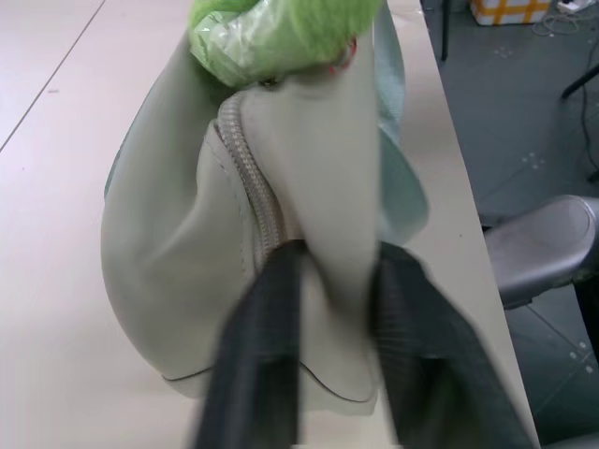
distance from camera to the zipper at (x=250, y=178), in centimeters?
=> ~9.2 cm
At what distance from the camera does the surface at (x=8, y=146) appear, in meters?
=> ~0.319 m
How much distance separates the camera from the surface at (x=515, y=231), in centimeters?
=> ~43.5 cm
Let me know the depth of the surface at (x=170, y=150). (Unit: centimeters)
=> ~10.4 cm
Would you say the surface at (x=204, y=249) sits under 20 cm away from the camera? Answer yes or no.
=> yes
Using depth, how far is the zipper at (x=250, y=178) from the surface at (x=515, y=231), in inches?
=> ~17.2 in
